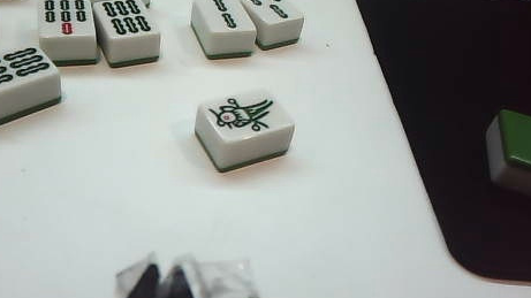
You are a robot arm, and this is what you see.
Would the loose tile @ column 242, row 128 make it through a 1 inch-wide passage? no
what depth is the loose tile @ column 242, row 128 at 26.6 centimeters
